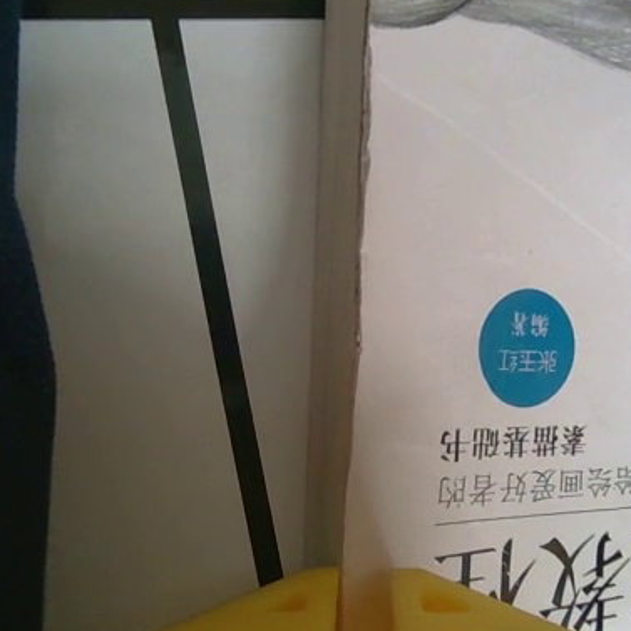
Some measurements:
Operator: Where is the white booklet relative to my fingertips, in my own frame, in centimetres? Use signs: + is right and down and forward.
Robot: (4.0, -1.7, 2.1)
